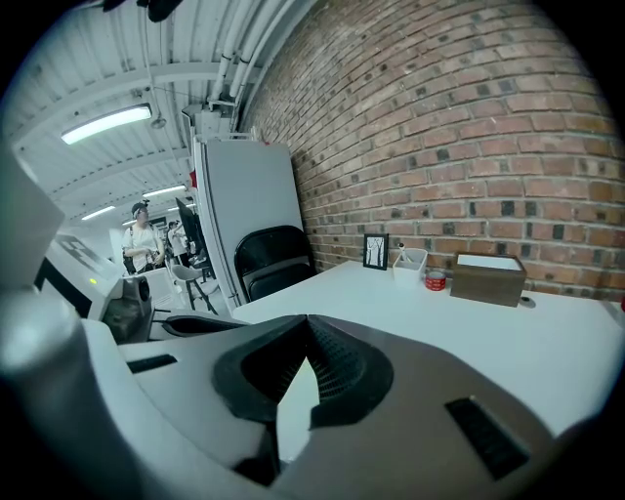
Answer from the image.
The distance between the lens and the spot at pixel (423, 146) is 0.359 m.
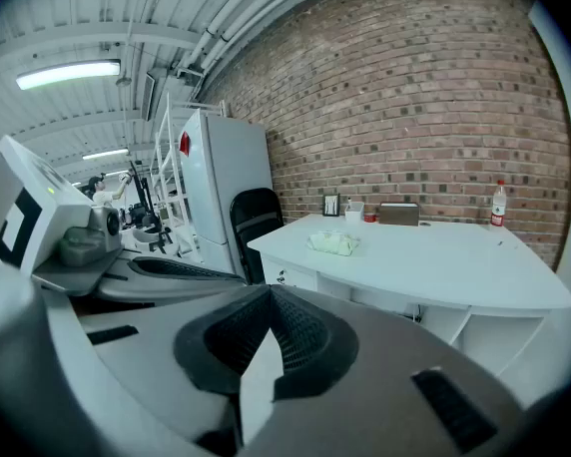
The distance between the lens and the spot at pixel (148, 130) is 2.135 m.
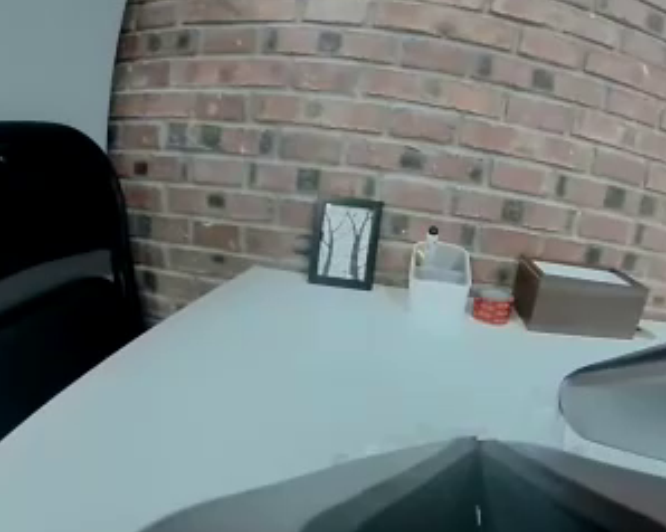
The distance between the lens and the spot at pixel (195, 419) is 0.295 m.
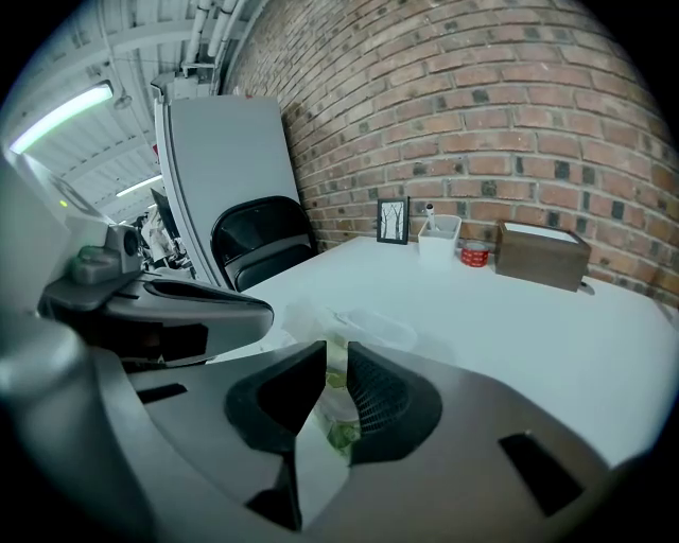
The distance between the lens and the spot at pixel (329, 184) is 0.662 m.
